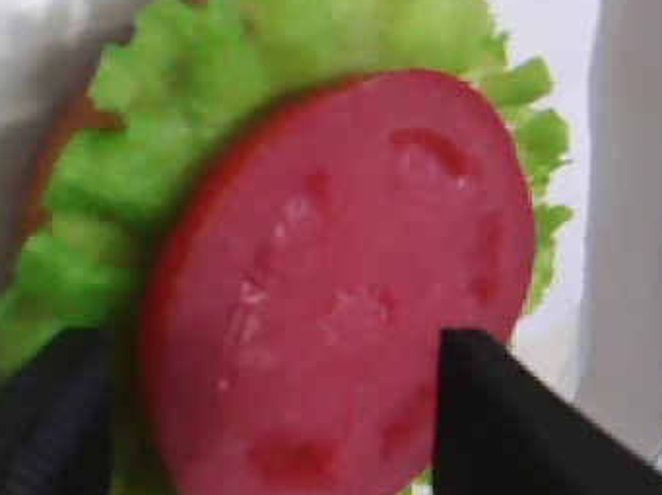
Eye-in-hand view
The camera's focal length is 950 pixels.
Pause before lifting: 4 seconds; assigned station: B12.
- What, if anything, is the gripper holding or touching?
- The black fingers are positioned on either side of a red tomato slice, but it is unclear whether they are gripping it.
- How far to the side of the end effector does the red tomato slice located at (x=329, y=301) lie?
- right: 0.8 centimeters
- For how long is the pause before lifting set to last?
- 4 seconds
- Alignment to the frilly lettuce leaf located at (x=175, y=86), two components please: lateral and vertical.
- left: 1.4 centimeters, up: 3.3 centimeters
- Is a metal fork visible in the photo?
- No, there is no fork visible in the photo.
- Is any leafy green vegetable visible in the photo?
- Yes, frilly lettuce.
